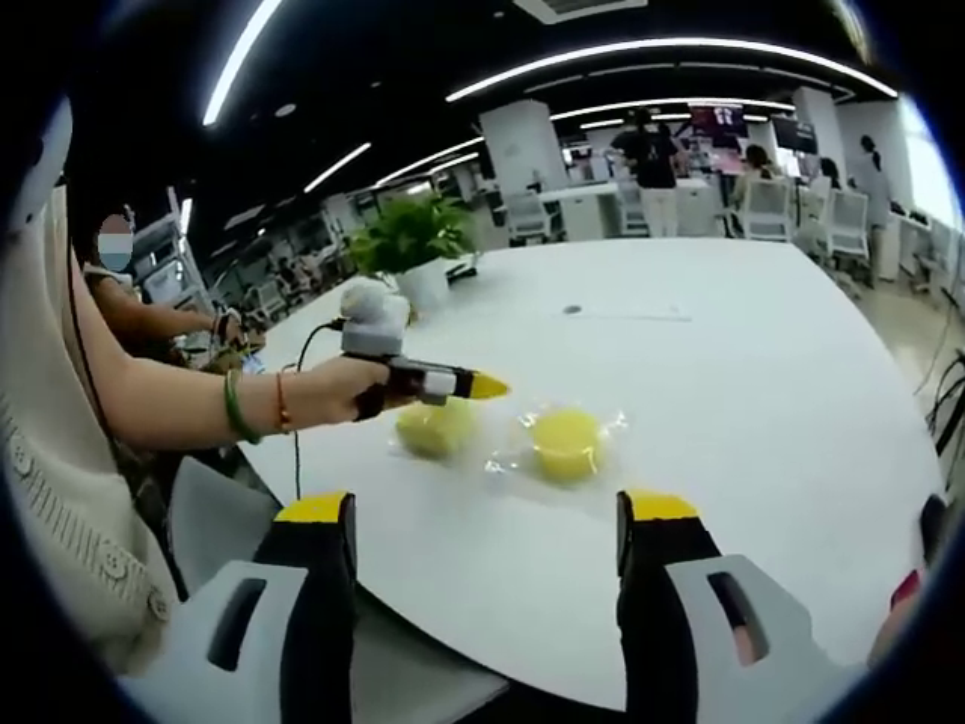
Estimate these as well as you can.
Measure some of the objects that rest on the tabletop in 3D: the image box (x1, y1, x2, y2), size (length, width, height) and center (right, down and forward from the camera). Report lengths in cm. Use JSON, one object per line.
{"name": "yellow round sponge", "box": [531, 409, 602, 483], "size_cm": [6.7, 6.7, 3.8], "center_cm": [9.1, 9.1, 32.2]}

